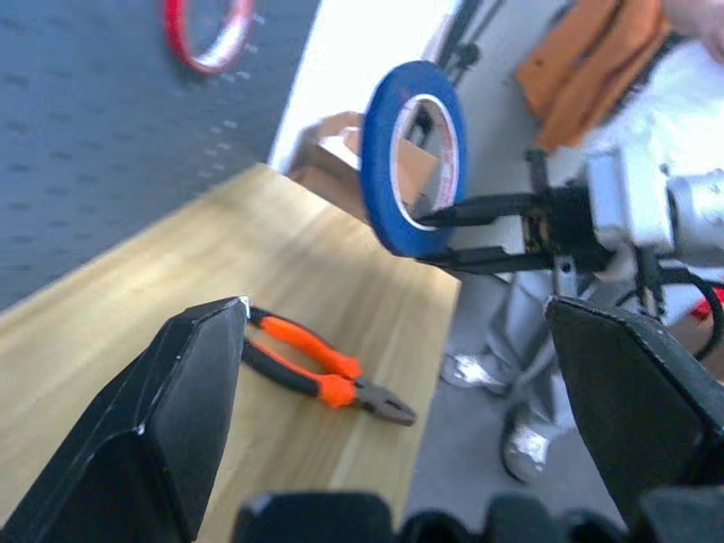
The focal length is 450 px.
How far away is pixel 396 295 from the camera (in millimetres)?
465

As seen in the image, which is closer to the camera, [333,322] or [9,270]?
[9,270]

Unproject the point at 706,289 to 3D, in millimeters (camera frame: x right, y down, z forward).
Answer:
(205, 9, 258)

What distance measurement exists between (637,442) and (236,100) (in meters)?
0.43

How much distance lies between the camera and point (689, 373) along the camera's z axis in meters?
0.07

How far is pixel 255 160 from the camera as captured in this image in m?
0.53

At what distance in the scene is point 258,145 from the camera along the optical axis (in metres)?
0.53

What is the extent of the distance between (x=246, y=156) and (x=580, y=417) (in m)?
0.48

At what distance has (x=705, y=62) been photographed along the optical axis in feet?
2.55

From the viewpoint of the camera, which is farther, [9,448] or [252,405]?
[252,405]

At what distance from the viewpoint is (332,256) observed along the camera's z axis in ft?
1.55

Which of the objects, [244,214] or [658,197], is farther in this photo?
[244,214]

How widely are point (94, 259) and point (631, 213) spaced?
36.8 centimetres

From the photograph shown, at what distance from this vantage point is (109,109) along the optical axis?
275 millimetres

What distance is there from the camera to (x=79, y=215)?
305 mm

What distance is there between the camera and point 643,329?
7.5 centimetres

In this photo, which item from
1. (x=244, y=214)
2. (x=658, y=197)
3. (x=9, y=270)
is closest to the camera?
(x=658, y=197)

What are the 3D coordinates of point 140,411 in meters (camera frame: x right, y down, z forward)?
(-0.031, 0.019, 0.061)

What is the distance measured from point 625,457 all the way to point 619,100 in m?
1.25

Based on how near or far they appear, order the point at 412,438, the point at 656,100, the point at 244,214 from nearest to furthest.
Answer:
the point at 412,438, the point at 244,214, the point at 656,100

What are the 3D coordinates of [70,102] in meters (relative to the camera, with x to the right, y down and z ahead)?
(-0.164, -0.097, 0.247)

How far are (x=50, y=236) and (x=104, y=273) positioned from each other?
0.06m

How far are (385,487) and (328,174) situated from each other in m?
0.78
